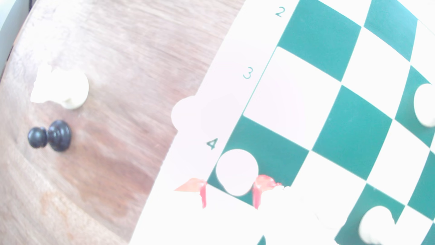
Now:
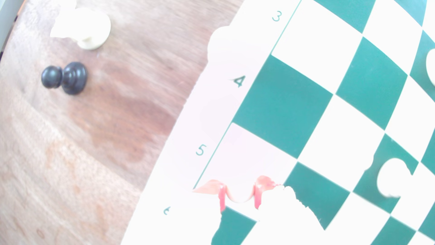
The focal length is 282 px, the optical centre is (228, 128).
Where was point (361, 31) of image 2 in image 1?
[339, 79]
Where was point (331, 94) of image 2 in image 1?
[307, 151]
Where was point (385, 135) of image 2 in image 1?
[367, 184]
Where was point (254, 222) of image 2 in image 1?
out of view
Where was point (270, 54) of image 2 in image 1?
[242, 115]
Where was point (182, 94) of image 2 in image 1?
[158, 156]
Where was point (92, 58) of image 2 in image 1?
[74, 117]
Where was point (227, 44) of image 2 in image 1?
[190, 115]
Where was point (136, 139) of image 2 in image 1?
[119, 197]
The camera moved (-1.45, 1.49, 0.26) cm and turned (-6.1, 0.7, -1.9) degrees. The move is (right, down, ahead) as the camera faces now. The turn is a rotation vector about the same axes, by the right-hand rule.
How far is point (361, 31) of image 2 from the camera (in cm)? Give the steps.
Match in image 1: (339, 79)
Lens distortion: too large to triangulate
Estimated depth: about 12.4 cm
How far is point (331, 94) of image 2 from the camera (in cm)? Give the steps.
Match in image 1: (307, 151)
Lens distortion: too large to triangulate
Estimated depth: about 12.9 cm
